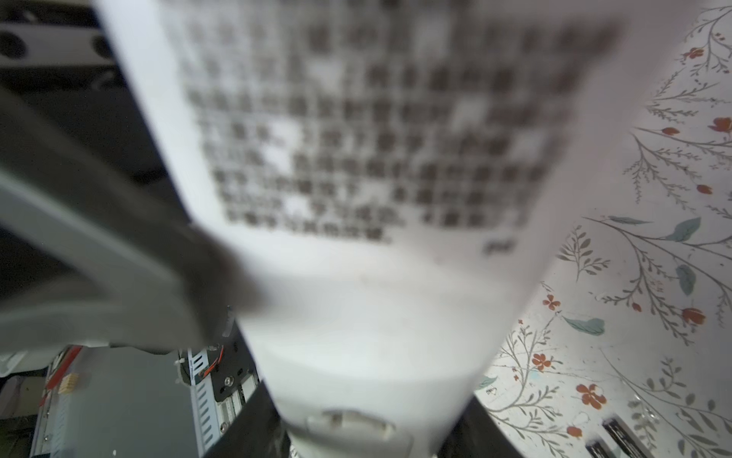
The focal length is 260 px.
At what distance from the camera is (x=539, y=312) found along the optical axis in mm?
237

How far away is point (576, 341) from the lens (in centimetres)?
21.8

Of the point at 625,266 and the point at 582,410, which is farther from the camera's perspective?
the point at 625,266

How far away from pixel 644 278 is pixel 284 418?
297 mm

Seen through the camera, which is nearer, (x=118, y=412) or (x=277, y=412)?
(x=277, y=412)

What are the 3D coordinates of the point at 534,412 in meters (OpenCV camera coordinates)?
(0.143, 0.148, 0.213)

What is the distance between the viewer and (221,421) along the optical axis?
0.343 metres

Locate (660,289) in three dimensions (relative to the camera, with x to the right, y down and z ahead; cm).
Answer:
(24.2, 5.1, 20.7)

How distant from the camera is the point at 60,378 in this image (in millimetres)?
577

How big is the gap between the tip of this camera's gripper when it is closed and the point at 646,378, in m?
0.244

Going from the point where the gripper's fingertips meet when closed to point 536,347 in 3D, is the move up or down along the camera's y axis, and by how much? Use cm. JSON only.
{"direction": "down", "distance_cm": 5.4}

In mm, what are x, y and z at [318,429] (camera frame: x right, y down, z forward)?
(-11, 46, 61)

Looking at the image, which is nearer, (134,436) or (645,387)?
(645,387)

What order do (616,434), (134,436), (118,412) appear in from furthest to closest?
(118,412), (134,436), (616,434)

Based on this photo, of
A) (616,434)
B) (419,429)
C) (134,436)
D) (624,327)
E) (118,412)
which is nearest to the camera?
(419,429)

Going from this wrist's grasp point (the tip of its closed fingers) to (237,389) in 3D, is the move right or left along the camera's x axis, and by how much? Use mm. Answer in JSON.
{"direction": "left", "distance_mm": 171}

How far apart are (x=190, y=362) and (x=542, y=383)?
18.90 inches

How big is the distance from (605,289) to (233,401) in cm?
44.2

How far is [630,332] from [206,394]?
49.7cm

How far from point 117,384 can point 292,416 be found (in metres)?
0.657

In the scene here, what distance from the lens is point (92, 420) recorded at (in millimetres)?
472

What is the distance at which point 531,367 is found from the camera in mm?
224

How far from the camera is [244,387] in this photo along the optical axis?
348 millimetres

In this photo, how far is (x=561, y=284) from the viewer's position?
23.8 centimetres

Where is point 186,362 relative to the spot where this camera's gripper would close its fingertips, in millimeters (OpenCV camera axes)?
(-288, 163, 323)

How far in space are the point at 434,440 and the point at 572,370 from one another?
226mm

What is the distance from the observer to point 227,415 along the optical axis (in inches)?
13.46
